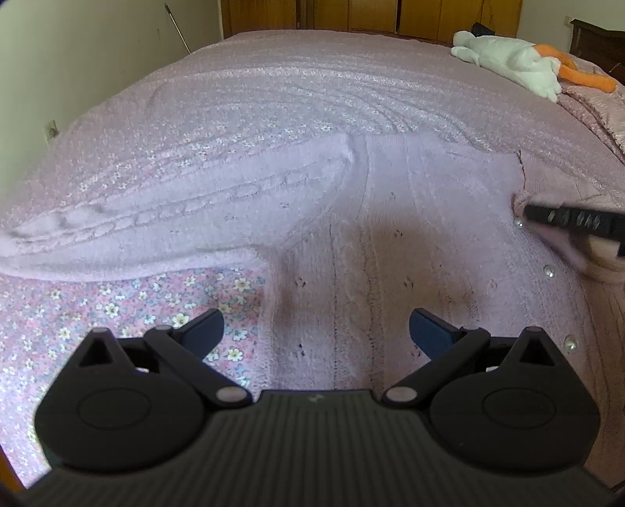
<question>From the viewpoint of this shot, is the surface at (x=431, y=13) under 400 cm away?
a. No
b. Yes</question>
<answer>b</answer>
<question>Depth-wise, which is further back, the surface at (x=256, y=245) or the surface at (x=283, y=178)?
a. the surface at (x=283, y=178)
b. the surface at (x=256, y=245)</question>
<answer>a</answer>
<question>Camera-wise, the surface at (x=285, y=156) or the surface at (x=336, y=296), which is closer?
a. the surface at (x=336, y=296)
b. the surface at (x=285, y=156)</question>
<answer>a</answer>
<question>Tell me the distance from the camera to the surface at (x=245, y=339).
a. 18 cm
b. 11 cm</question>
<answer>a</answer>
